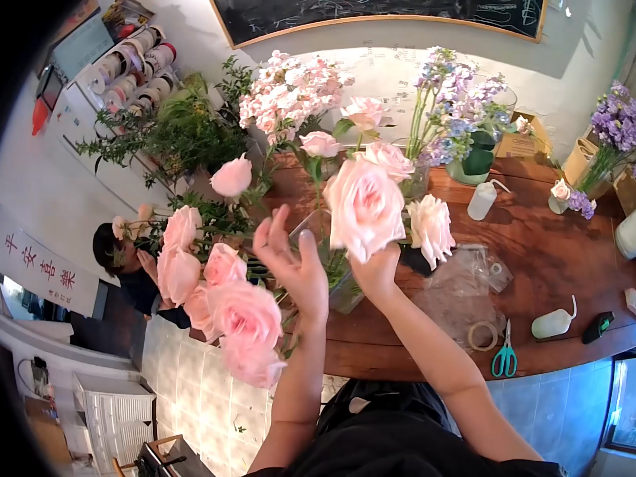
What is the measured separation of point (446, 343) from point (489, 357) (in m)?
0.40

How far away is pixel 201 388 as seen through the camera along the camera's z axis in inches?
62.05

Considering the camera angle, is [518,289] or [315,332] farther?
[518,289]

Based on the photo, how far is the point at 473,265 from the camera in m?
0.63

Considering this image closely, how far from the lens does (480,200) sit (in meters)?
0.64

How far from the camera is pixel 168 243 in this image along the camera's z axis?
1.037 ft

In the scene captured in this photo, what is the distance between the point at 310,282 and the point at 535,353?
69.8 centimetres

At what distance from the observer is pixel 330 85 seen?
630 millimetres

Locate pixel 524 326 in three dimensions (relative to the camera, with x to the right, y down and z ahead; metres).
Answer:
(0.612, 0.265, 0.507)

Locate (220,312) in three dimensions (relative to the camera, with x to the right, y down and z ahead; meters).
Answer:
(-0.095, 0.068, 0.212)

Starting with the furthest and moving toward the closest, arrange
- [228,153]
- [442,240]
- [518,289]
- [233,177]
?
[228,153] → [518,289] → [233,177] → [442,240]

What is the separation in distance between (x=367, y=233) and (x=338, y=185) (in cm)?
5.4

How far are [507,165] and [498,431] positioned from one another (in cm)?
98.6

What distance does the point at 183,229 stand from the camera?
0.31 m

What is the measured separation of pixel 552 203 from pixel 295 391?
3.416 ft

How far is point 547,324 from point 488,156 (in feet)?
1.93

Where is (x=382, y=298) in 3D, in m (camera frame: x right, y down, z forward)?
(0.090, 0.085, 0.331)

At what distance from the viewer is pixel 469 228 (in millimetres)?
694

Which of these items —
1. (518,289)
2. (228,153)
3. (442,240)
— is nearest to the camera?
(442,240)

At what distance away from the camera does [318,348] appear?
32.2 centimetres

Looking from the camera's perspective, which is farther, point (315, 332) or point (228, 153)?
point (228, 153)

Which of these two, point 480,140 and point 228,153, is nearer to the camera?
point 480,140

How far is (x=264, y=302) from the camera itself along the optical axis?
0.21m
